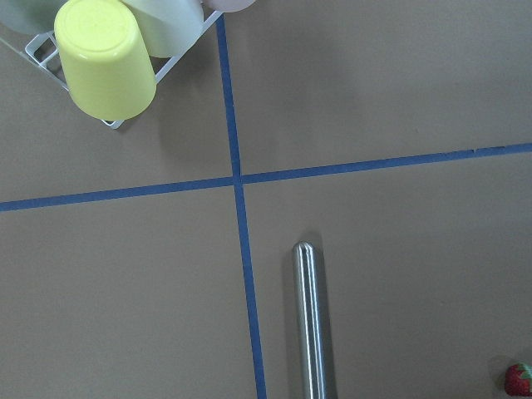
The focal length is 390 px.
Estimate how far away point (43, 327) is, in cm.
41.0
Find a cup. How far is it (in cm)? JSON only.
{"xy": [170, 24], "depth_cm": 31.5}
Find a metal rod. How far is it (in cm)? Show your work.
Position in the image: (311, 345)
Edge pixels: (298, 321), (319, 319)
Size in the image = √((319 − 298)² + (321 − 319)²) = 21 px
Physical size ≈ 2.1 cm
Depth = focal length × physical size / size in the image = 390 × 2.1 / 21 = 39.0 cm
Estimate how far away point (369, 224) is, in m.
0.423
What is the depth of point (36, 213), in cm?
41.8
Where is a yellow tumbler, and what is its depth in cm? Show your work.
Position in the image: (108, 71)
Edge pixels: (63, 69), (145, 45)
Size in the image = √((145 − 63)² + (69 − 45)²) = 85 px
Physical size ≈ 6.3 cm
Depth = focal length × physical size / size in the image = 390 × 6.3 / 85 = 28.9 cm
